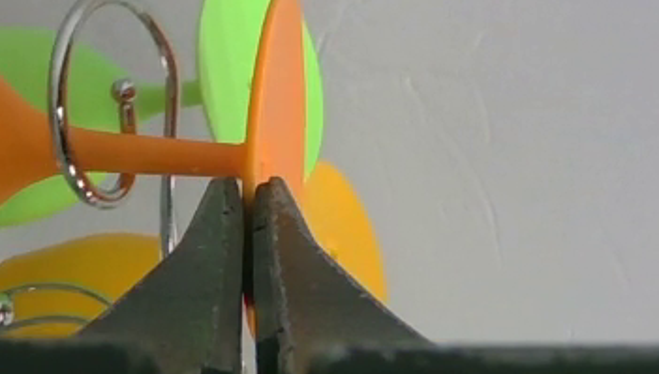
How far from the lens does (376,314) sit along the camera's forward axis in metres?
0.09

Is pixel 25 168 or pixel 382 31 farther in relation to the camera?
pixel 382 31

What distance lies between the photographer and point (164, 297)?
90mm

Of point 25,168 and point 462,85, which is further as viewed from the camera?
point 462,85

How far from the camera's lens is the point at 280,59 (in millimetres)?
158

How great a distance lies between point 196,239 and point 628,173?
0.42 meters

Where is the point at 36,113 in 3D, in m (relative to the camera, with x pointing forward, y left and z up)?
(0.178, 0.066, 0.016)

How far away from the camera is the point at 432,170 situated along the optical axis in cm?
51.3

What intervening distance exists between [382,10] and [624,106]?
152 millimetres

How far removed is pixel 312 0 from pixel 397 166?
118mm

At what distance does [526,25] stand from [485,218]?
0.12m

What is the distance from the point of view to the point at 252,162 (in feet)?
0.46

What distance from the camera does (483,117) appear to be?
0.50m

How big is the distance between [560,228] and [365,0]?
181 millimetres

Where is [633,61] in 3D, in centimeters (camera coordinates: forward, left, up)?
(47.3, -17.2, 7.3)

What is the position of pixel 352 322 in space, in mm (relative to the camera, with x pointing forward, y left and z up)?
(85, -2, -14)

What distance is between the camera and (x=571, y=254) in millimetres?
499

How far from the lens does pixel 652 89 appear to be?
1.550 feet

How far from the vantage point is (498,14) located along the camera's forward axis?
1.597ft

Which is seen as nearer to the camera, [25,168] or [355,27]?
[25,168]

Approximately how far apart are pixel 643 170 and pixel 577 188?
0.04m
